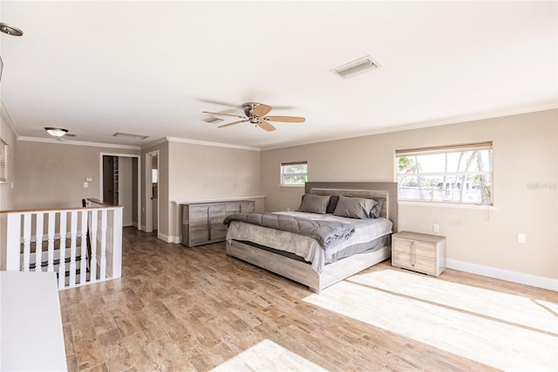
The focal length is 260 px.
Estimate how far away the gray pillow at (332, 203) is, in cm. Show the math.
Endpoints: (335, 195), (329, 213)
Real size ≈ 36.8 cm
Apparent size = √((335 - 329)² + (213 - 195)²) = 19 px
Distance = focal length · real size / apparent size = 260 · 36.8 / 19 = 503.6 cm
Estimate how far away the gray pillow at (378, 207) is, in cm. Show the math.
Endpoints: (378, 197), (378, 217)
Real size ≈ 35.5 cm
Apparent size = 217 - 197 = 20 px
Distance = focal length · real size / apparent size = 260 · 35.5 / 20 = 461.5 cm
